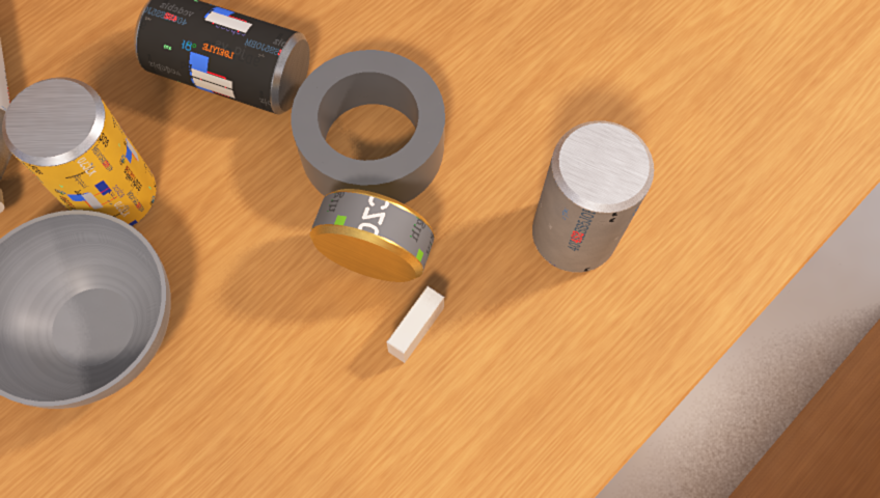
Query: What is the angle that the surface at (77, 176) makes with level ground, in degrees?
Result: 90 deg
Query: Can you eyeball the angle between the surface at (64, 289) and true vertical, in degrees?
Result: 57 deg
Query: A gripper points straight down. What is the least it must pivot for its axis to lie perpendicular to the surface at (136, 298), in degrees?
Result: 33 deg
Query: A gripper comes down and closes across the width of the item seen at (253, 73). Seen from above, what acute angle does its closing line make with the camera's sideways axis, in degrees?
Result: 72 deg
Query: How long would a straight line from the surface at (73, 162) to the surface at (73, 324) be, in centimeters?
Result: 14 centimetres
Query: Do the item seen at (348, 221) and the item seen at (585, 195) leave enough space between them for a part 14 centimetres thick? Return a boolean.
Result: False
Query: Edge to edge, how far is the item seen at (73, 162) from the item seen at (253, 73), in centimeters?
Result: 7 centimetres
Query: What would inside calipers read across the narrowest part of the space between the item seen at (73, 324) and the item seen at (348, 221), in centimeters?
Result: 10 centimetres
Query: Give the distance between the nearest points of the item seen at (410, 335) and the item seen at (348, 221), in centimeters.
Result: 1 centimetre
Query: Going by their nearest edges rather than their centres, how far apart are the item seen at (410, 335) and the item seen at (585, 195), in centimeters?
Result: 8 centimetres
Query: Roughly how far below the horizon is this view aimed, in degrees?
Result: 69 deg
